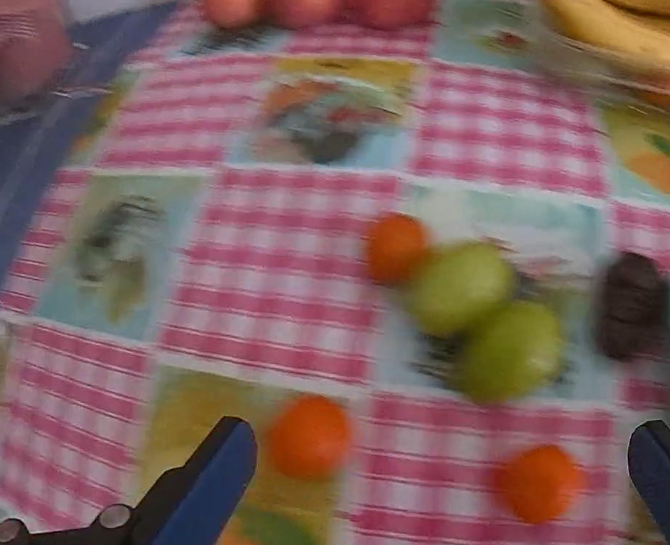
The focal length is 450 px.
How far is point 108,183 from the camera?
0.31m

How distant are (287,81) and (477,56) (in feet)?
0.48

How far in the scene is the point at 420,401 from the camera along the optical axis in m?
0.20

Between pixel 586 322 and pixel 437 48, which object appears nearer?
pixel 586 322

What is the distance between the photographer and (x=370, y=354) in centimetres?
21.6

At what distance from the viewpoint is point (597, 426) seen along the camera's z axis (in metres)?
0.18

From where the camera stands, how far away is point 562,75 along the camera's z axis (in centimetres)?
26.4

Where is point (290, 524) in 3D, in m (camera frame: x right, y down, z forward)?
(-0.026, 0.115, 0.185)

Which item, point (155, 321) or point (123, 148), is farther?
point (123, 148)

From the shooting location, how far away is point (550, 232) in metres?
0.23

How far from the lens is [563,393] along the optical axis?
18.9 cm

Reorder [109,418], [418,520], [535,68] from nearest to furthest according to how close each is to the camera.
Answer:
[418,520]
[109,418]
[535,68]

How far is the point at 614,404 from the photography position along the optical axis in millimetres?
180

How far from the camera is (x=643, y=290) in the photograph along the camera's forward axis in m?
0.18

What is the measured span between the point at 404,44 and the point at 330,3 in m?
0.07

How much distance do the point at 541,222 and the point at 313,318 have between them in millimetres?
135

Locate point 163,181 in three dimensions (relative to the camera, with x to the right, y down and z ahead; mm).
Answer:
(-122, -63, 293)

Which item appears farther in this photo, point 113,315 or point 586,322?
point 113,315

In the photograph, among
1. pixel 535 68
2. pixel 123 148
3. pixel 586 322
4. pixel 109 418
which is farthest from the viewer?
pixel 123 148

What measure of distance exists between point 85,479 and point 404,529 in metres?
0.18

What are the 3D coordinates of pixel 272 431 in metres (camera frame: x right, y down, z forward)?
(-0.028, 0.064, 0.177)

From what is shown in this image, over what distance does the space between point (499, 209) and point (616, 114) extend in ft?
0.44

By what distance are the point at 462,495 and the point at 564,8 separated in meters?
0.29
